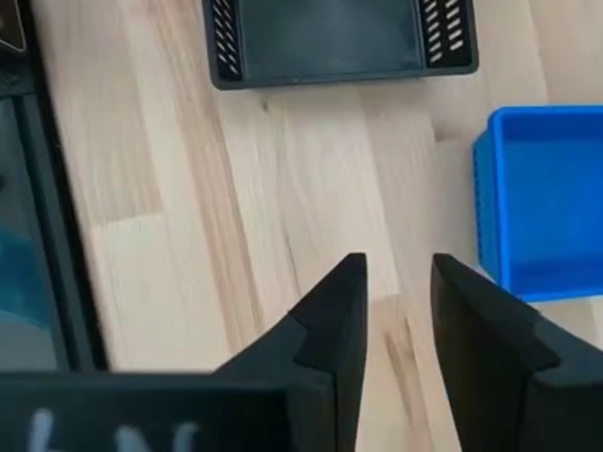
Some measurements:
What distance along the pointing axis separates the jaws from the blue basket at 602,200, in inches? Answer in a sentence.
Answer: The blue basket at 602,200 lies ahead of the gripper tips, along the gripper axis, by 9 inches.
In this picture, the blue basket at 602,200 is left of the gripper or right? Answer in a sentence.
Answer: Aligning the TCP with the blue basket at 602,200 requires a shift to the right.
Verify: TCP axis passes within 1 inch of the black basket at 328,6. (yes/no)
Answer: no
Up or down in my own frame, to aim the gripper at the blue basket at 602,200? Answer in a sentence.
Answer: In the tool frame, the vertical direction toward the blue basket at 602,200 is down.
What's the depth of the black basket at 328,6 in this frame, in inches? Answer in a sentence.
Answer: Relative to the camera, the black basket at 328,6 sits at a depth of 13 inches.
